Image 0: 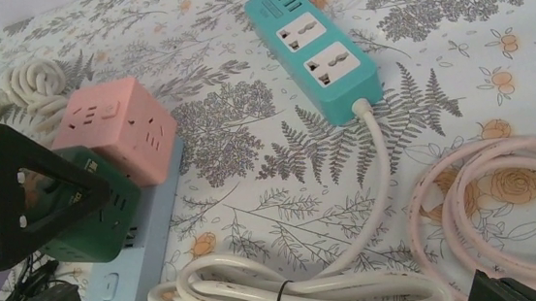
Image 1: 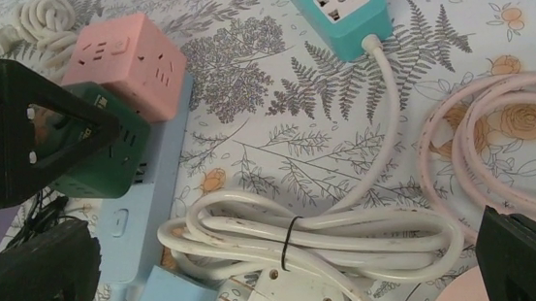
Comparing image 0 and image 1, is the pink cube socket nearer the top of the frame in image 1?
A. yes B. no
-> A. yes
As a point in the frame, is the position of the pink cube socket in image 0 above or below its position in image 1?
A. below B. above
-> A. below
